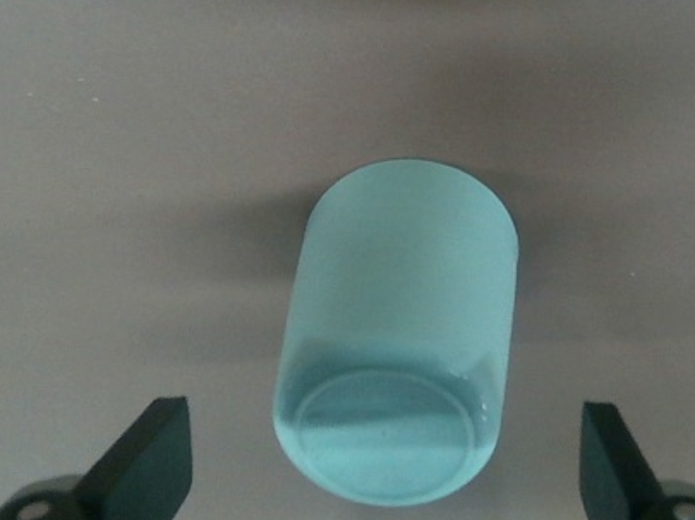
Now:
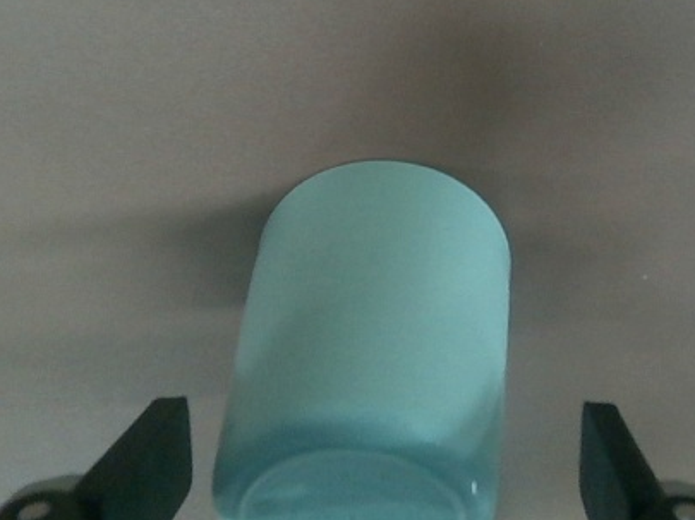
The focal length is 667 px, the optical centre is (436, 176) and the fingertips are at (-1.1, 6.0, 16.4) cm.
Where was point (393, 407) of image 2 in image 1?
[419, 338]
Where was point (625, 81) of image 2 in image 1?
[620, 103]
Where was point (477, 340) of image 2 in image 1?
[488, 302]
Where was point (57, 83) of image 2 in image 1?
[154, 80]
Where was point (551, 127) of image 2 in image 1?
[556, 138]
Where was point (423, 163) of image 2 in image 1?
[446, 163]
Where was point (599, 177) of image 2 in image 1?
[596, 183]
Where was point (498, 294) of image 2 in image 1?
[507, 272]
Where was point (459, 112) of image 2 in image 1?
[479, 122]
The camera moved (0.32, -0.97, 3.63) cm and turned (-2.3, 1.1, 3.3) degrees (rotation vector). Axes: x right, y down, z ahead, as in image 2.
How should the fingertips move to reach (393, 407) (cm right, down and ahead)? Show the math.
Same point in image 1: (419, 338)
Lens distortion: small
With the camera's turn undone = (419, 338) rotated by (2.3, -1.1, -3.3) degrees = (415, 311)
Disparity in y = 311 - 407 = -96 px
Pixels from centre = 311 - 176 = 135 px
Depth = (focal length · move down - pixels from centre · move ahead) / disparity = (667 · (-0.97) - 135 · 3.63) / (-96) = (-646.99 - 490.05) / (-96) = -1137.04 / (-96) = 11.8 cm
Right of the camera = (x - centre x) · depth / focal length = (393 - 436) · 11.8 / 667 = -0.8 cm
Down from the camera = (y - centre y) · depth / focal length = (407 - 176) · 11.8 / 667 = 4.1 cm
From the fingertips = (right, down, depth) - fingertips = (-0.8, 4.1, 11.8) - (-1.1, 6.0, 16.4) = (0.3, -1.9, -4.6) cm
Between the fingers? no
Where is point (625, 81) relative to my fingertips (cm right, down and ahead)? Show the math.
Same point in image 1: (620, 103)
Lens distortion: small
With the camera's turn undone = (620, 103) rotated by (2.3, -1.1, -3.3) degrees = (602, 66)
Disparity in x = 602 - 625 = -23 px
Pixels from centre = 602 - 436 = 166 px
Depth = (focal length · move right - pixels from centre · move ahead) / disparity = (667 · 0.32 - 166 · 3.63) / (-23) = (213.44 - 602.58) / (-23) = -389.14 / (-23) = 16.9 cm
Right of the camera = (x - centre x) · depth / focal length = (625 - 436) · 16.9 / 667 = 4.8 cm
Down from the camera = (y - centre y) · depth / focal length = (81 - 176) · 16.9 / 667 = -2.4 cm
From the fingertips = (right, down, depth) - fingertips = (4.8, -2.4, 16.9) - (-1.1, 6.0, 16.4) = (5.9, -8.4, 0.5) cm
Between the fingers? no
